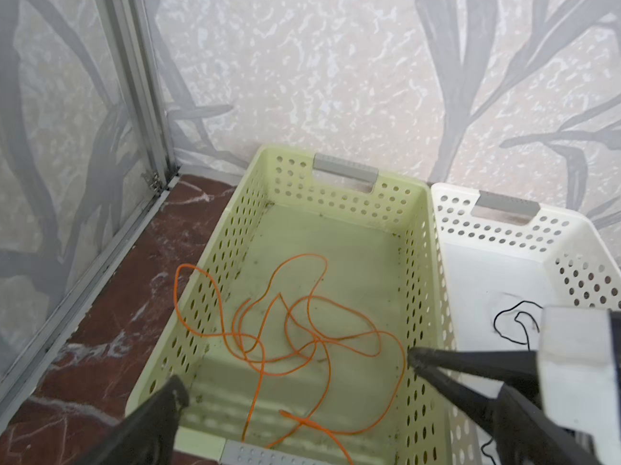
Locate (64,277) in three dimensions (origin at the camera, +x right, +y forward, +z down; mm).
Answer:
(-269, 379, 46)

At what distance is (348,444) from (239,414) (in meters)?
0.096

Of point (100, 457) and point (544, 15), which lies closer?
point (100, 457)

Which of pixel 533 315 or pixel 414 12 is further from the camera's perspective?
pixel 533 315

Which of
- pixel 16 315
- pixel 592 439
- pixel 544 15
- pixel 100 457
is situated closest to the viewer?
pixel 100 457

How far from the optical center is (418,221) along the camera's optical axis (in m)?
0.371

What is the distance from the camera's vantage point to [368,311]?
35.5 cm

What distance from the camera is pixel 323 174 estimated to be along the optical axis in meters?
0.410

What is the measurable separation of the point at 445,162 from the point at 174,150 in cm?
38.9

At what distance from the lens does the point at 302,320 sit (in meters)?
0.340

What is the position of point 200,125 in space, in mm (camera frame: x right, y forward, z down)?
(-148, 450, -138)

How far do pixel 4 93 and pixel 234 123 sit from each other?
22.0 cm

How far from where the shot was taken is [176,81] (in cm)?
41.2

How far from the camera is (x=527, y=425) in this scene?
0.075 metres

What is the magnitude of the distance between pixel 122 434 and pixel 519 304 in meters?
0.428

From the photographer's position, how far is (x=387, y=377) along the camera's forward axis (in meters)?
0.312

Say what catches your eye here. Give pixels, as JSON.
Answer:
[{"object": "orange cable", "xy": [299, 332]}, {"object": "black cable", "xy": [514, 318]}]

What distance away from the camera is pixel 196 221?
0.411m
